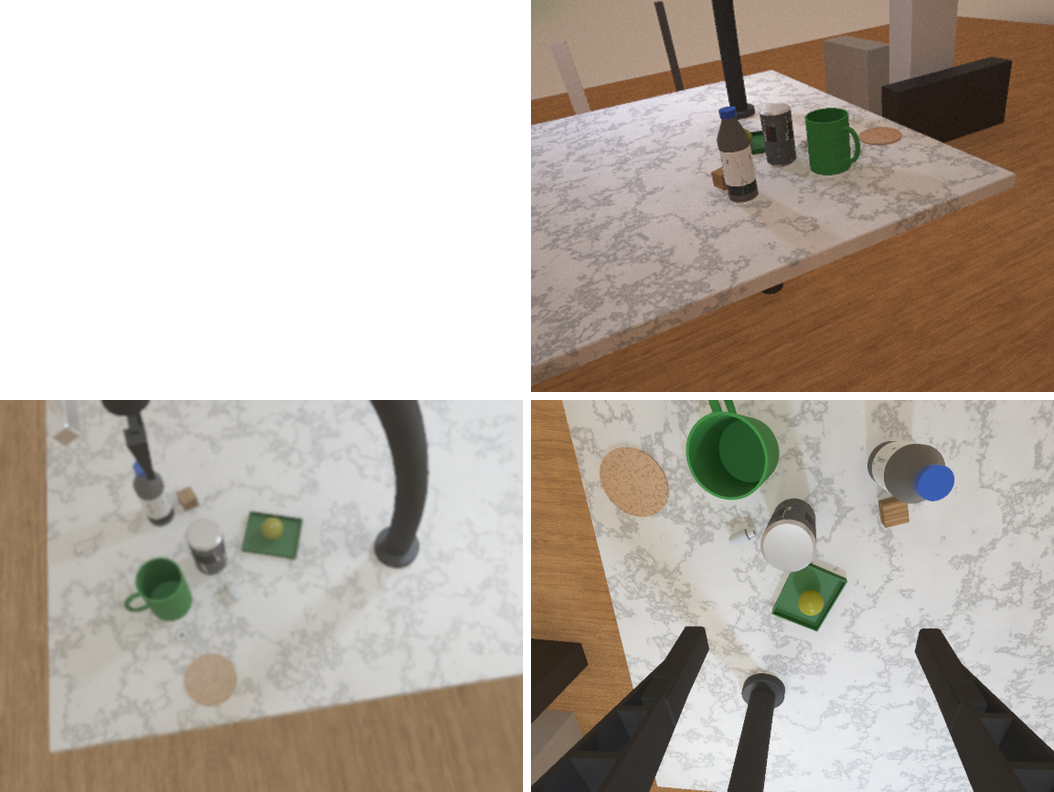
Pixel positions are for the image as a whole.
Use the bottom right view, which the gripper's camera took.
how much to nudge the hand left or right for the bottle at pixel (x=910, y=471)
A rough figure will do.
right: 9 centimetres

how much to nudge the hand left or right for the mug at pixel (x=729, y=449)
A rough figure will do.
left: 11 centimetres

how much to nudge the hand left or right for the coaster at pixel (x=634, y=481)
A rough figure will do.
left: 26 centimetres

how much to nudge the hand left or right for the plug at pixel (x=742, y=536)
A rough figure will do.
left: 10 centimetres

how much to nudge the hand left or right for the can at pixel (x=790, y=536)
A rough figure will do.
left: 2 centimetres

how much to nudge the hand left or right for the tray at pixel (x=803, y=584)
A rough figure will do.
left: 1 centimetre

